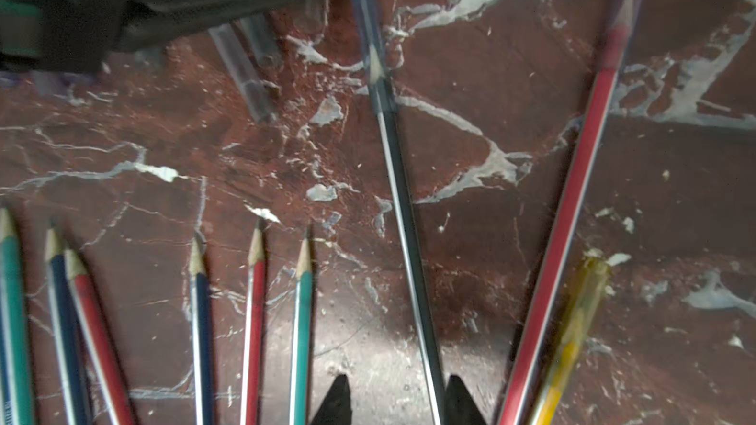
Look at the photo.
Quick one: lateral offset from the jaws to the tip cap located at (367, 26) (centimetres)? 1.2 centimetres left.
Estimate the sideways and vertical offset of the dark pencil located at (401, 204) from the gripper's line of sight. I need it in centimetres. 0.2 centimetres right and 3.2 centimetres up.
Align with the yellow pencil located at (565, 349): left or right? Right.
Along the gripper's forward direction, how far do the fingertips have left to the bare-tipped pencils located at (252, 324) (centimetres)? Roughly 4.0 centimetres.
How much more must the gripper move forward for its fingers to be level with the yellow pencil located at (565, 349) (centimetres)? Roughly 2.4 centimetres.
